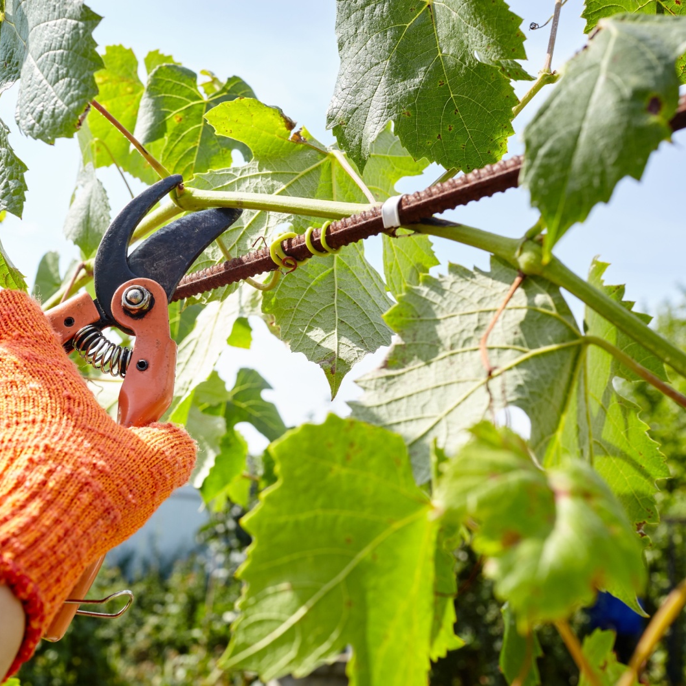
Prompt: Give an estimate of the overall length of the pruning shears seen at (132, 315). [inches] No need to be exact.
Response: about 8 inches

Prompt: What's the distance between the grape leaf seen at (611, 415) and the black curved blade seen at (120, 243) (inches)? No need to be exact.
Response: about 8 inches

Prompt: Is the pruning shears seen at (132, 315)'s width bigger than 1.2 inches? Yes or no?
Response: yes

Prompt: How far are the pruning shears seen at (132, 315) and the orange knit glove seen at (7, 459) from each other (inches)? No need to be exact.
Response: about 4 inches

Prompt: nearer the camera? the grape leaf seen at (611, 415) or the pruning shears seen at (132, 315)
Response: the grape leaf

